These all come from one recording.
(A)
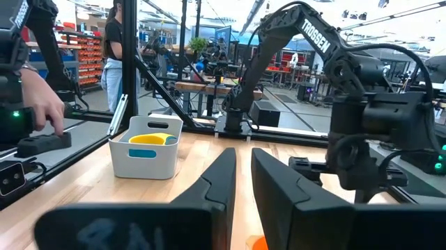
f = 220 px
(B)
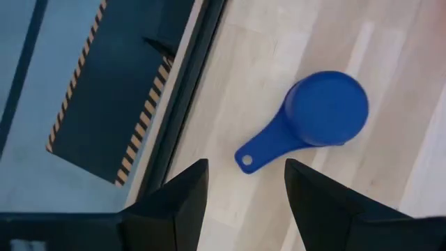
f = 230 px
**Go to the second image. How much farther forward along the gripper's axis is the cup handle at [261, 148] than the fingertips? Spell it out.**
five inches

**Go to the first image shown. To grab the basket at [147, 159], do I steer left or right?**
left

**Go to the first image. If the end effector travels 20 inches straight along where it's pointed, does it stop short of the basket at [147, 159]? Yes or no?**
no

